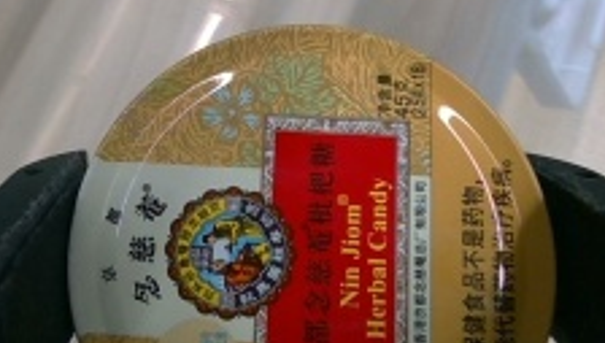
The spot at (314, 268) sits 8 cm from the camera.
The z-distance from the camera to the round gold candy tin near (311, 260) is 8 cm.
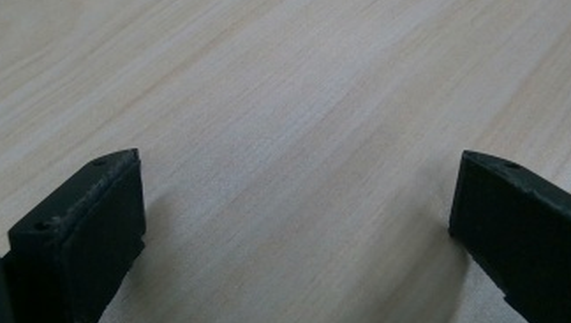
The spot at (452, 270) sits 10 cm from the camera.
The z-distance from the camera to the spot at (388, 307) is 10 cm.
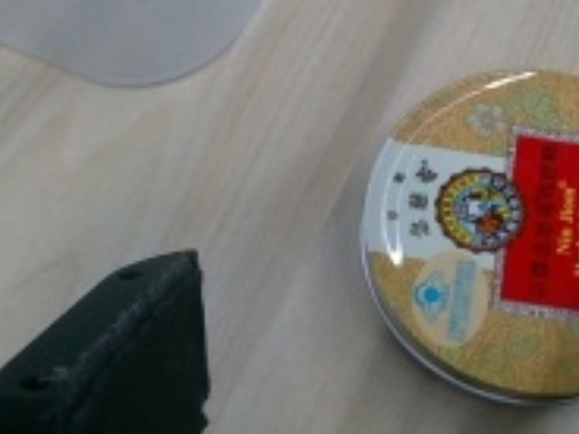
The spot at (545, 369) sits 12 cm from the camera.
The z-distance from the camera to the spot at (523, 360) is 12 cm.
